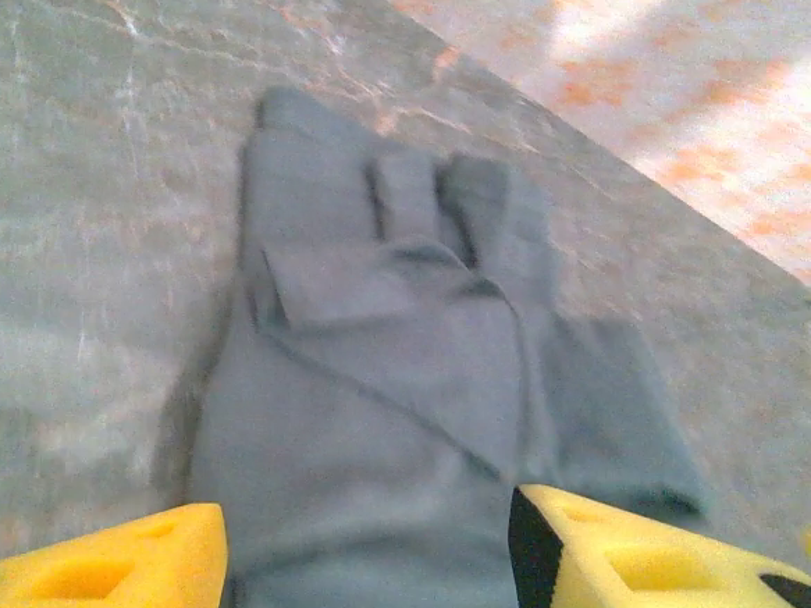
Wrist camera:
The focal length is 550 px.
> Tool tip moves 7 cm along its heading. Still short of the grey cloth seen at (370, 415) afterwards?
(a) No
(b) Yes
b
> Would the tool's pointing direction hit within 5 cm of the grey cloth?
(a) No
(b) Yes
a
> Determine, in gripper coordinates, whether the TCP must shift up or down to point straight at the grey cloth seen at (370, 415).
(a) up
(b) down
b
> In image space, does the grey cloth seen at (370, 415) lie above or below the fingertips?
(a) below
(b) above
b
